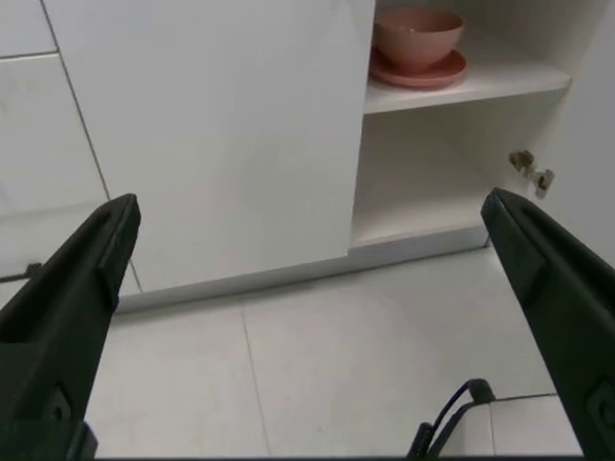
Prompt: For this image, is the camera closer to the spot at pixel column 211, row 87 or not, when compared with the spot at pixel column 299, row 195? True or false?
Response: true

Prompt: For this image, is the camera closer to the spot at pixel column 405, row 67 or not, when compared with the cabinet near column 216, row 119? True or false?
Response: false

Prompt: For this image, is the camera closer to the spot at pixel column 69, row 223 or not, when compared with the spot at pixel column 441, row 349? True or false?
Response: true

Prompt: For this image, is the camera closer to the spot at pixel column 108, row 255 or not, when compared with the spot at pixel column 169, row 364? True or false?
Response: true

